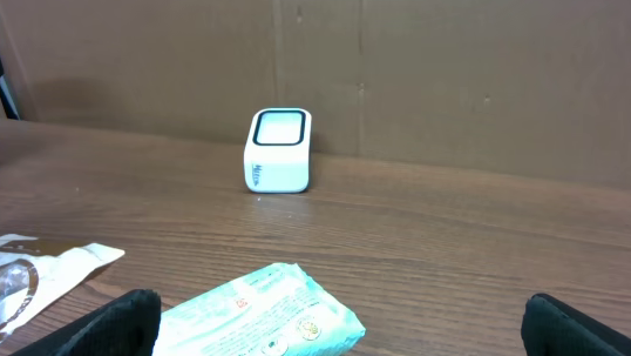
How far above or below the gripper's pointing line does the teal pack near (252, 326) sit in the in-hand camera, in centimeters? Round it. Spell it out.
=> eight centimetres down
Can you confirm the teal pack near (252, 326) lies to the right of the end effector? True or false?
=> false
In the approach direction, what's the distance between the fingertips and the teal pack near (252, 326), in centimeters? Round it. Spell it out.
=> seven centimetres
